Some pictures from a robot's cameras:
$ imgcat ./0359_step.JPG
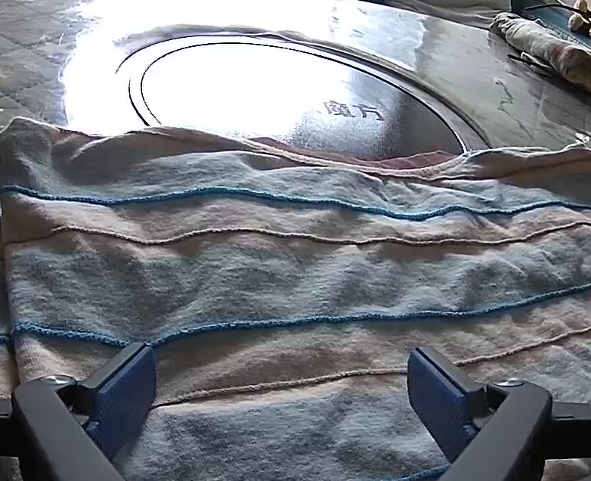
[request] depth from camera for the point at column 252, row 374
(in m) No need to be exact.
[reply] 0.17 metres
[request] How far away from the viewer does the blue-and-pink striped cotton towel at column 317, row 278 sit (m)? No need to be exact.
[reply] 0.21 metres
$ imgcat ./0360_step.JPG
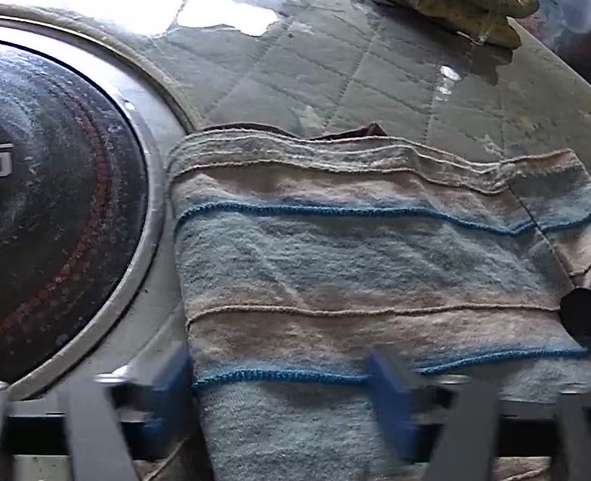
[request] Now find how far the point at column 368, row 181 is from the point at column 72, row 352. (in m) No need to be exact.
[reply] 0.13 metres
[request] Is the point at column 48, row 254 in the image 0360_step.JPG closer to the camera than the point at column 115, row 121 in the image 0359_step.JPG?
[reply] yes
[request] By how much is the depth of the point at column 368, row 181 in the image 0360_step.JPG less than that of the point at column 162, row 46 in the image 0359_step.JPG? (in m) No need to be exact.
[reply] 0.19 metres
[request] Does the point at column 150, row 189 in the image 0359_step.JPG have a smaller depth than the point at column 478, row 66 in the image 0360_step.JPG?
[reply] yes
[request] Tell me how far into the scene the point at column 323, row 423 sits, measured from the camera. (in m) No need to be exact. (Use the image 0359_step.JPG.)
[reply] 0.16 metres
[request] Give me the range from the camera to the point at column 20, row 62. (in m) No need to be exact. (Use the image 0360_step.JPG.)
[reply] 0.26 metres
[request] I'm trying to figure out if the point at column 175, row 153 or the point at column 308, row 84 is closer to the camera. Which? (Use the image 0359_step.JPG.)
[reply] the point at column 175, row 153
